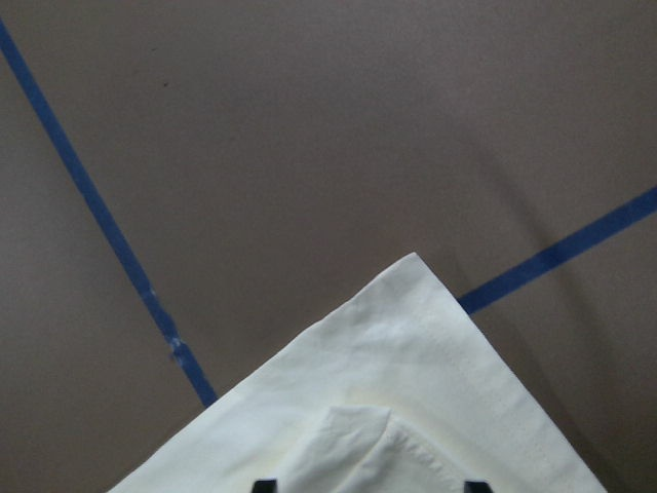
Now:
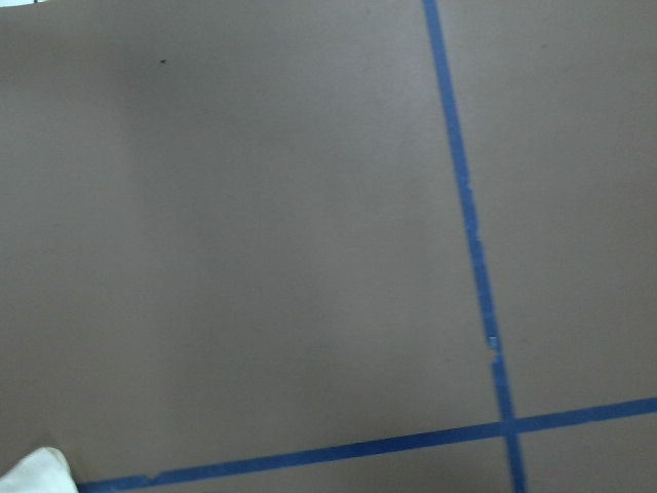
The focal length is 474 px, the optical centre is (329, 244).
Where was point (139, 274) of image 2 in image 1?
[299, 55]
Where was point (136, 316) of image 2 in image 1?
[320, 113]
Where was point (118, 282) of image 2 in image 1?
[276, 80]
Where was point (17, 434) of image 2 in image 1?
[227, 336]
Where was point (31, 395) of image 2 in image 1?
[223, 279]
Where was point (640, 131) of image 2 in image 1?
out of view
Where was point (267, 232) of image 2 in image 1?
out of view
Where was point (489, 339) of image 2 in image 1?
out of view
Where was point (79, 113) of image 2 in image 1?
out of view
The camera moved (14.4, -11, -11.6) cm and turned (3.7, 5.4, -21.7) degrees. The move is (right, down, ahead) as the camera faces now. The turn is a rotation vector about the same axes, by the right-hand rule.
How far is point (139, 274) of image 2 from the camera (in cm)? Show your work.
In image 1: (299, 55)
Lens distortion: small
Corrected for the turn = (299, 55) rotated by (-3.7, -5.4, 21.7) degrees = (321, 82)
Shift in y = 82 - 274 = -192 px
Pixels from centre = 82 - 244 = -162 px
Depth = (focal length * move down - pixels from centre * move ahead) / shift = (474 * (-11) - (-162) * (-11.6)) / (-192) = (-5214 - 1879.2) / (-192) = -7093.2 / (-192) = 36.9 cm
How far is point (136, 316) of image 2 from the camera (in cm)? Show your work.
In image 1: (320, 113)
Lens distortion: small
Corrected for the turn = (320, 113) rotated by (-3.7, -5.4, 21.7) degrees = (320, 142)
Shift in x = 320 - 136 = 184 px
Pixels from centre = 320 - 329 = -9 px
Depth = (focal length * move right - pixels from centre * move ahead) / shift = (474 * 14.4 - (-9) * (-11.6)) / 184 = (6825.6 - 104.4) / 184 = 6721.2 / 184 = 36.5 cm
